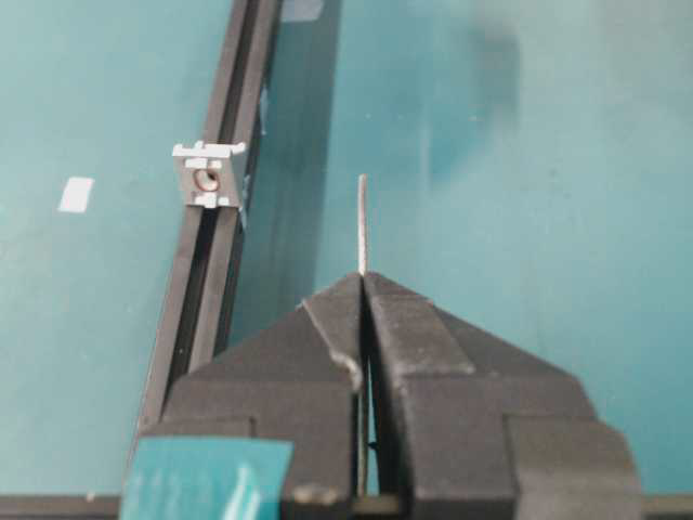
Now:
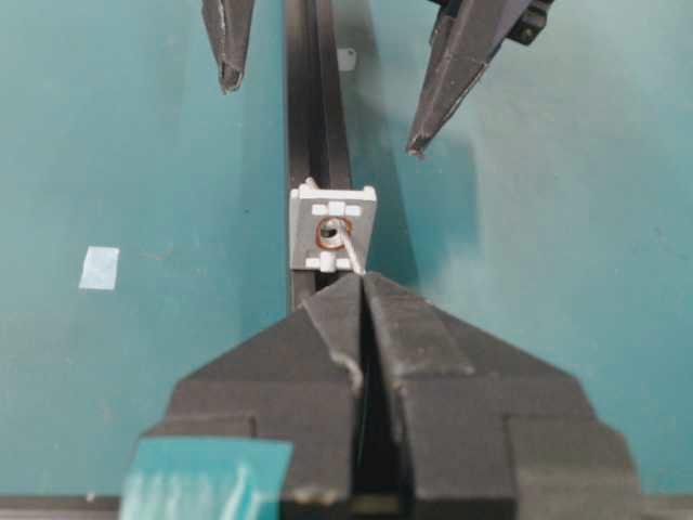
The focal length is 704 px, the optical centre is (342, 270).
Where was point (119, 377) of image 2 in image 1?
[78, 278]
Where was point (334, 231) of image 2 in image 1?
[213, 177]
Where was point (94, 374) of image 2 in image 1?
[61, 275]
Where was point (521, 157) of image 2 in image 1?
[448, 97]
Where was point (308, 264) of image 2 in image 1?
[196, 202]
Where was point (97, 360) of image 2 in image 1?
[65, 265]
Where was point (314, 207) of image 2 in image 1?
[187, 162]
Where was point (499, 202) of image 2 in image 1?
[415, 139]
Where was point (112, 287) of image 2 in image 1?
[83, 210]
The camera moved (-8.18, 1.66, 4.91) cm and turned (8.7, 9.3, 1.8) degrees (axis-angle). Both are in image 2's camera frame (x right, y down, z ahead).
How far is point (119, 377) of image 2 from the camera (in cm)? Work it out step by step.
Same point in image 1: (78, 278)
Lens distortion: small
Corrected for the turn = (78, 278) rotated by (-8.7, -9.3, -1.8) degrees = (-65, 402)
Parallax in x = -65 - 119 = -184 px
Pixels from centre = -65 - 342 = -407 px
Depth = (focal length × move right - pixels from centre × move ahead) / parallax = (704 × (-8.18) - (-407) × 4.91) / (-184) = (-5758.72 - (-1998.37)) / (-184) = -3760.35 / (-184) = 20.4 cm
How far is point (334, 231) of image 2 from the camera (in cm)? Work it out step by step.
Same point in image 1: (213, 177)
Lens distortion: small
Corrected for the turn = (213, 177) rotated by (-8.7, -9.3, -1.8) degrees = (90, 289)
Parallax in x = 90 - 334 = -244 px
Pixels from centre = 90 - 342 = -252 px
Depth = (focal length × move right - pixels from centre × move ahead) / parallax = (704 × (-8.18) - (-252) × 4.91) / (-244) = (-5758.72 - (-1237.32)) / (-244) = -4521.4 / (-244) = 18.5 cm
